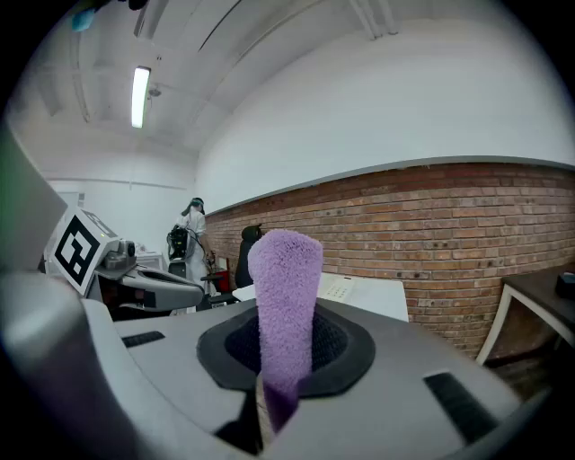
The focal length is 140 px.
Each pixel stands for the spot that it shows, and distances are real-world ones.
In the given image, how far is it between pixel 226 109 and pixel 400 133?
2572 mm

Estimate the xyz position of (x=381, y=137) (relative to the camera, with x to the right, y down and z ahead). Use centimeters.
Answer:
(53.3, -54.1, 60.6)

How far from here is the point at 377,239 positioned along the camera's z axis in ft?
2.515

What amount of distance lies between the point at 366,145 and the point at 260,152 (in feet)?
3.281

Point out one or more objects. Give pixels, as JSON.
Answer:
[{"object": "fuzzy purple cloth", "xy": [286, 278]}]

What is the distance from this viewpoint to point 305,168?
3.055ft

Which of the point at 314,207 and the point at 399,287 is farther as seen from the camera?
the point at 314,207

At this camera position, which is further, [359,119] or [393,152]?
[359,119]

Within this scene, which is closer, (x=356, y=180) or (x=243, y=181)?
(x=356, y=180)

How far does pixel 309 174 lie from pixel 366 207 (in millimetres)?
444

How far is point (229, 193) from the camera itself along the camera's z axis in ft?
5.386

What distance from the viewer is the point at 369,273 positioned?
31.05 inches

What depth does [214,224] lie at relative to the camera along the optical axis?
7.515 ft

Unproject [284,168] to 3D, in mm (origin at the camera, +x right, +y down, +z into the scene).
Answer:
(-40, -507, 1056)

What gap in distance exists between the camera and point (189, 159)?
269.7 cm

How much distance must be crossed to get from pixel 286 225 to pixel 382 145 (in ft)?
3.104

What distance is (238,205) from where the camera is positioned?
5.422 feet

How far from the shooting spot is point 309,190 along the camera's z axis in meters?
1.075
